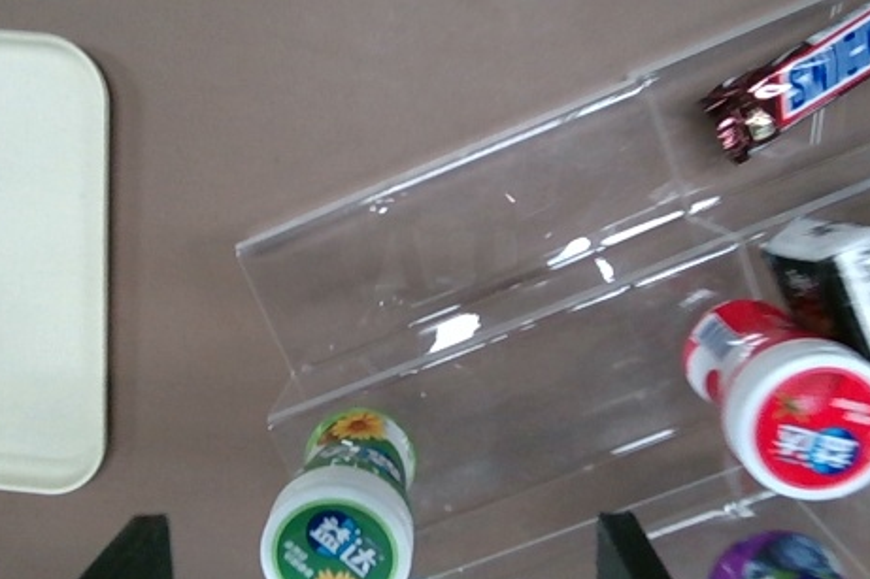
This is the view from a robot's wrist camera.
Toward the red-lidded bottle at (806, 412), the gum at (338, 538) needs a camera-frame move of 6.3 in right, 1.9 in up and 0.5 in back.
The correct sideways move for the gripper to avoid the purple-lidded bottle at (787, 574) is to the left.
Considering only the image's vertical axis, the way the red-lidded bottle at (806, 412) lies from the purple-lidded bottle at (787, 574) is up.
